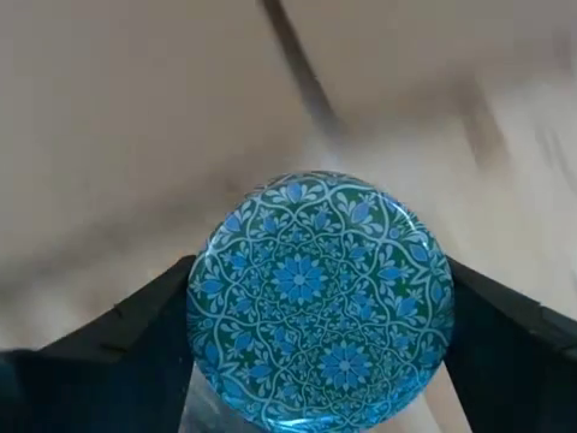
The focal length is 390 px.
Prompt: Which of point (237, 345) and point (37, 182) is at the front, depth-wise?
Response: Point (237, 345)

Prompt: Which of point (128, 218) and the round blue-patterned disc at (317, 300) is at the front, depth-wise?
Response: The round blue-patterned disc at (317, 300)

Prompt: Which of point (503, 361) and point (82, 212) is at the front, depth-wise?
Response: Point (503, 361)

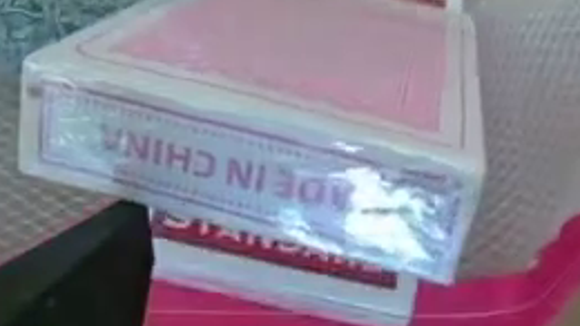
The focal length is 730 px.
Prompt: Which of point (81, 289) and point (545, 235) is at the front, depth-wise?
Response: Point (81, 289)

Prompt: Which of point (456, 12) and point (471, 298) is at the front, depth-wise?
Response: Point (471, 298)

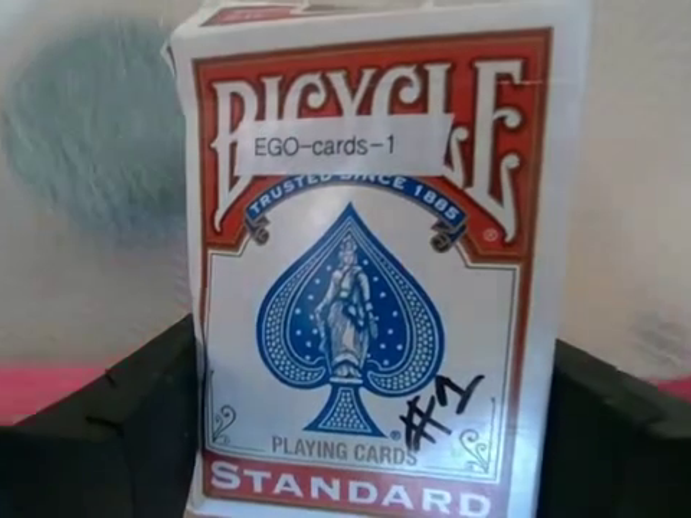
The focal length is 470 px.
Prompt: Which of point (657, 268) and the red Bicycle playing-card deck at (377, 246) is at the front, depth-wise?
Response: The red Bicycle playing-card deck at (377, 246)

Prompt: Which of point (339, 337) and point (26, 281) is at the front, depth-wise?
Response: Point (339, 337)

